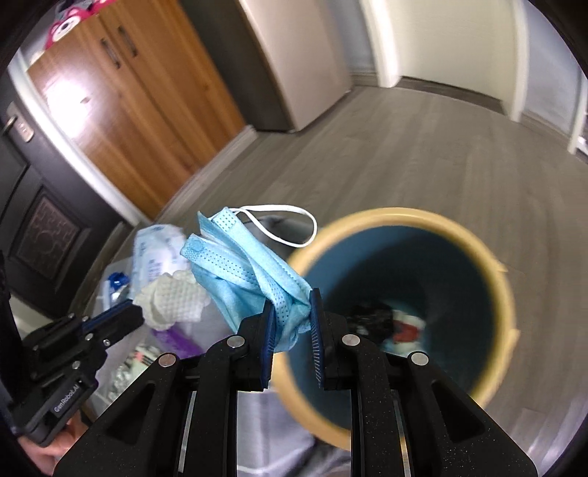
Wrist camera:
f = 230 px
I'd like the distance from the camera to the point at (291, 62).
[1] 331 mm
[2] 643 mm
2
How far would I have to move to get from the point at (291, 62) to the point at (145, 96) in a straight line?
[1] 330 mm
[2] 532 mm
2
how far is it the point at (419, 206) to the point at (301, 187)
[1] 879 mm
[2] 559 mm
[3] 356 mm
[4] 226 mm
3
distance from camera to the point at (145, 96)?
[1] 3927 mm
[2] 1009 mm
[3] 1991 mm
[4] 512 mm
4
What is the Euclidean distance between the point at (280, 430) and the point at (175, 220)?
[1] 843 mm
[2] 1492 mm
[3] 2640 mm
1
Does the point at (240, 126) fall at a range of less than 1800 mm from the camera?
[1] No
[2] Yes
2
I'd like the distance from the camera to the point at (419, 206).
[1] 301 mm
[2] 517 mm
2
